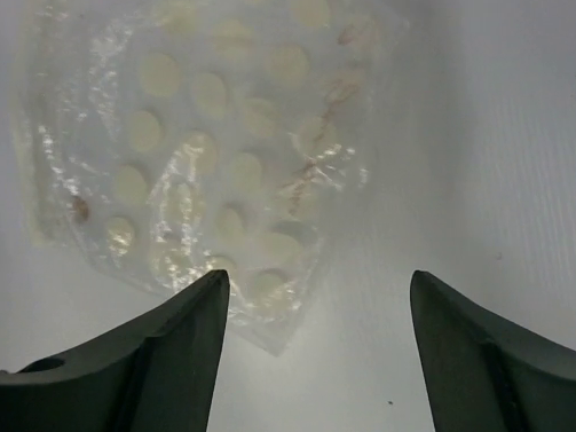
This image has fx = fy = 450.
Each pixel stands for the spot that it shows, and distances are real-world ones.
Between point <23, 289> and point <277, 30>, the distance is 11.6 in.
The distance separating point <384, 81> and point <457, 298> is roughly 8.0 in.
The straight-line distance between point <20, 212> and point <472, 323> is 14.8 in.
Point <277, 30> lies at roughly 11.7 in from the camera.
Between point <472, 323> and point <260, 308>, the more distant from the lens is point <260, 308>.
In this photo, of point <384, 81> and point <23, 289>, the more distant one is point <23, 289>.
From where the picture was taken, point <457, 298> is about 4.5 in away.
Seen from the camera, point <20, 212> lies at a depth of 14.6 in.
